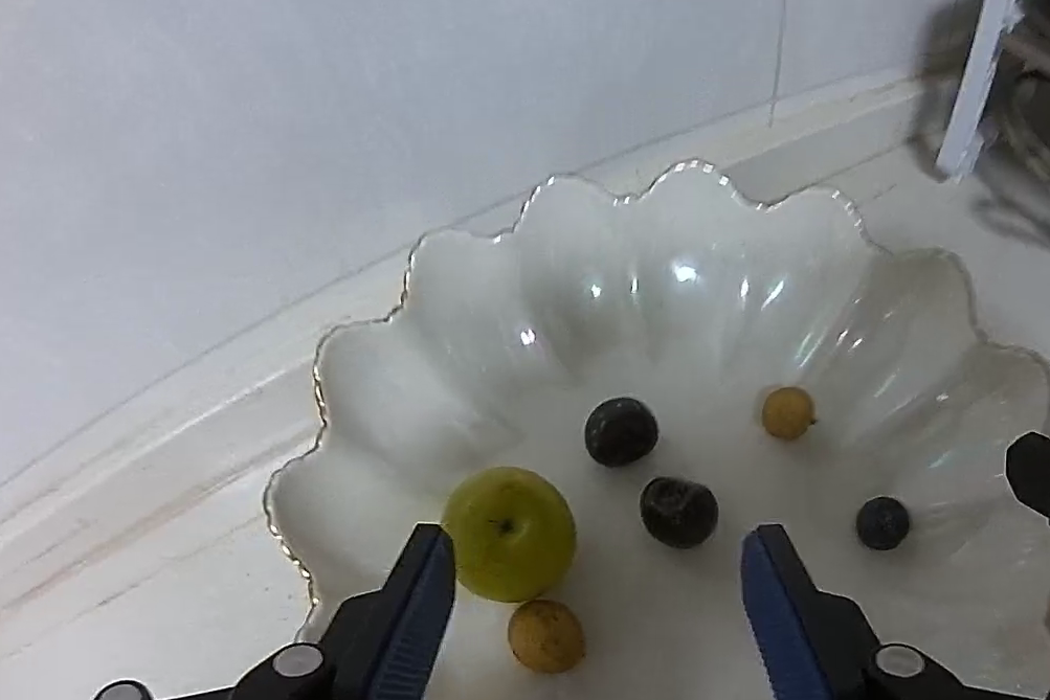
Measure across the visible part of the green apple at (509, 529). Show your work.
True size ≈ 4.8 cm
Endpoints: (492, 468), (530, 601)
Size in pixels = √((530 − 492)² + (601 − 468)²) = 138 px
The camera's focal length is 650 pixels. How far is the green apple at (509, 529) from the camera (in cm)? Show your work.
Depth = focal length × true size / size in pixels = 650 × 4.8 / 138 = 22.6 cm
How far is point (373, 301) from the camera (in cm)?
27.5
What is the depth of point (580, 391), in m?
0.287
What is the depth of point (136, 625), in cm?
23.2
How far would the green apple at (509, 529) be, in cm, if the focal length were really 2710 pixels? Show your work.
Depth = focal length × true size / size in pixels = 2710 × 4.8 / 138 = 94.3 cm
